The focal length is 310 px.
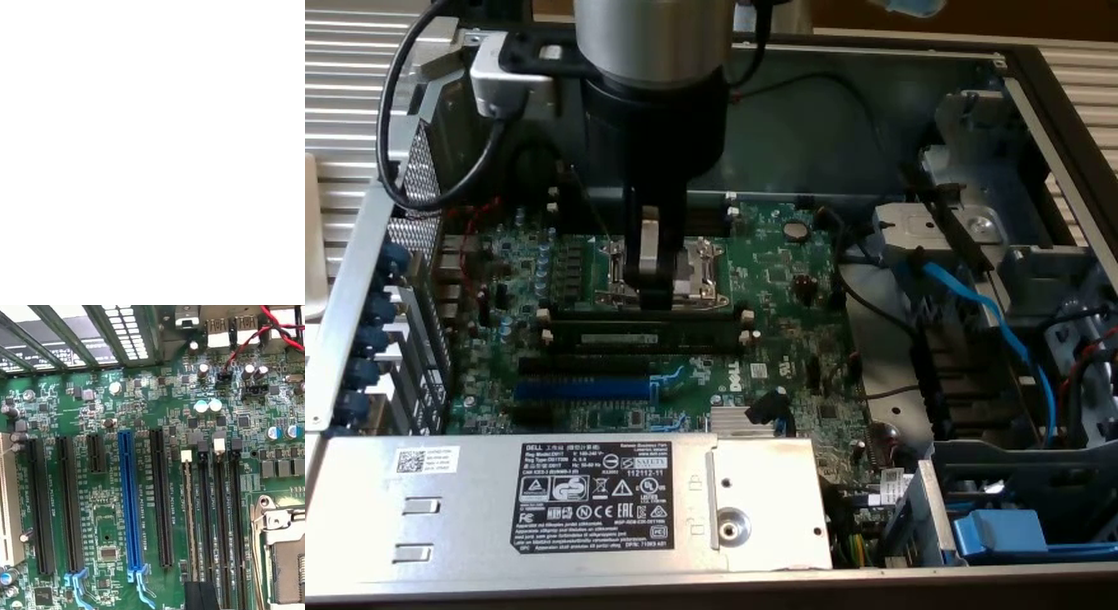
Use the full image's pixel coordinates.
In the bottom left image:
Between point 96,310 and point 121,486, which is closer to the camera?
point 96,310

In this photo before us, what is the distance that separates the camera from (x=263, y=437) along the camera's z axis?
203 millimetres

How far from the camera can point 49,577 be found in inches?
8.45

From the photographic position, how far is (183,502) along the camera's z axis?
8.14 inches

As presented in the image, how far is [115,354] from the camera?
0.190m

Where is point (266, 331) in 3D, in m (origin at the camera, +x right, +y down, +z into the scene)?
(0.068, -0.075, 0.182)

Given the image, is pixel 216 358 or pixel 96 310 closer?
pixel 96 310

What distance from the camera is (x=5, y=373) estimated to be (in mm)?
216

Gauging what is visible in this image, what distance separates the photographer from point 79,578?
0.201 metres

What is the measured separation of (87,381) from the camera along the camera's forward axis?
0.707 feet

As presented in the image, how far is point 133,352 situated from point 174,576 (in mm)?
146

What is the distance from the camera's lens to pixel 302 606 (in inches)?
7.65

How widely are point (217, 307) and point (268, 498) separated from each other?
0.399ft

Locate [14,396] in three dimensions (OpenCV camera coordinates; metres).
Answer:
(-0.093, -0.041, 0.220)

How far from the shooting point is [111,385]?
0.695 feet

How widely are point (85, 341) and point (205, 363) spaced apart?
8.3 centimetres

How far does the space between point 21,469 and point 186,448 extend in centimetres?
11.3

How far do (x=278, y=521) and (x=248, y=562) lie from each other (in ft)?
0.114

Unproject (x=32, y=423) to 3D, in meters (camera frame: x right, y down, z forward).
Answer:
(-0.081, -0.023, 0.217)

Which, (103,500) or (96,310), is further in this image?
(103,500)

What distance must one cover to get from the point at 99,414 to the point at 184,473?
0.070 meters
